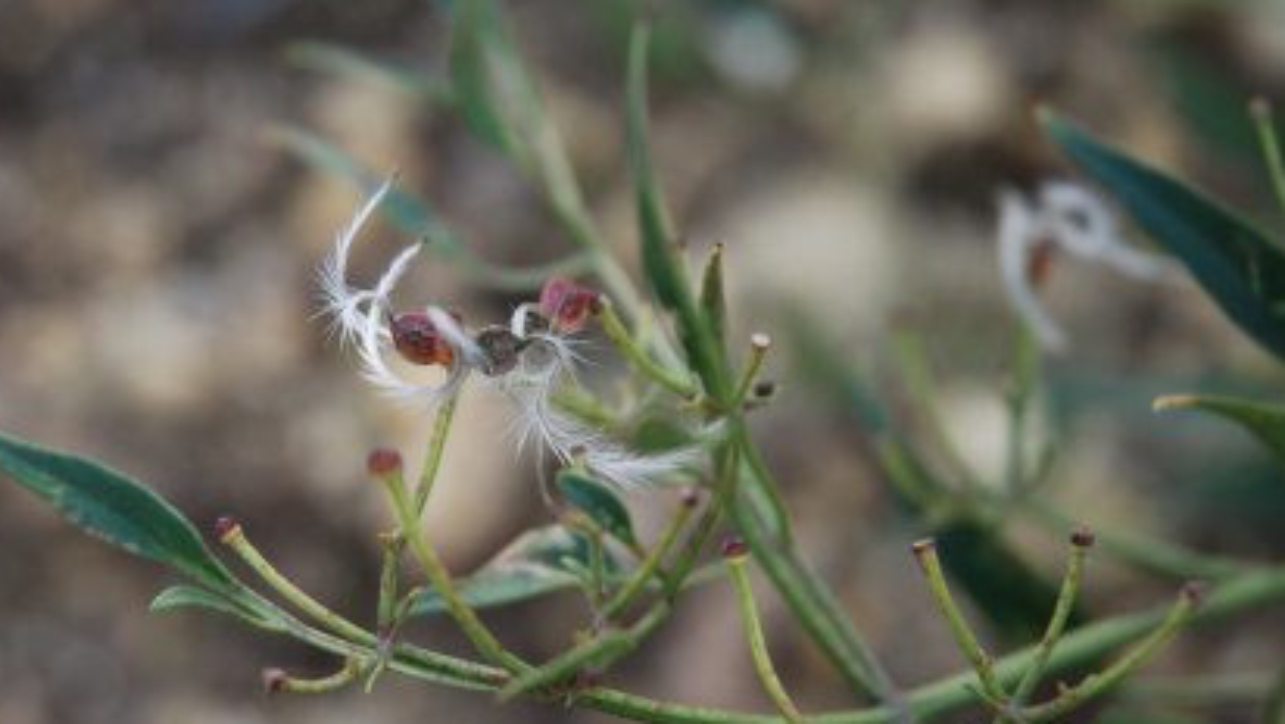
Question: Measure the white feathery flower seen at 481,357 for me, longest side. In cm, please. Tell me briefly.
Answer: Physically, the white feathery flower seen at 481,357 is about 4.1 cm in length.

